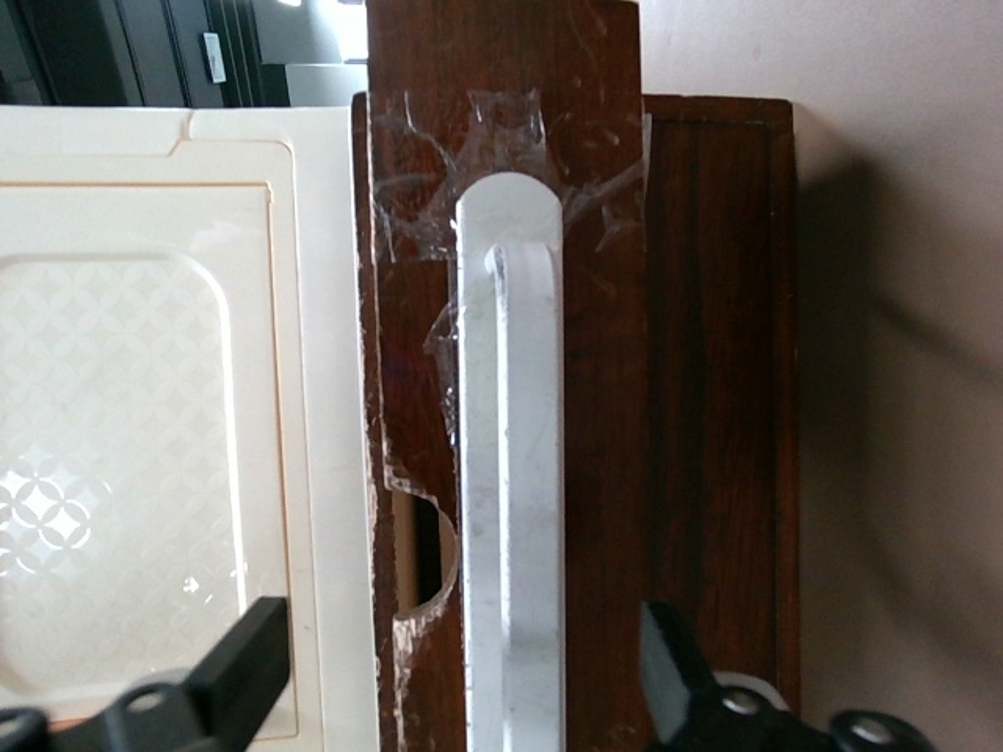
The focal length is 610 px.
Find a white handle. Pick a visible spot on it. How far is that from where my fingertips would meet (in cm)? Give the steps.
Where the fingertips would meet: at (461, 579), depth ≈ 16.3 cm
White handle: at (511, 517), depth ≈ 14.6 cm
Ahead = object depth − fingertip depth = 14.6 − 16.3 = -1.7 cm
Right of the fingertips ≈ 1.3 cm
Down from the fingertips ≈ -2.1 cm
Total distance = √(ahead² + right² + down²) = √((-1.7)² + 1.3² + (-2.1)²) = 3.0 cm
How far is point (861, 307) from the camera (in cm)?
24.6
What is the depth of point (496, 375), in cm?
15.0
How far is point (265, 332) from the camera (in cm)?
28.0
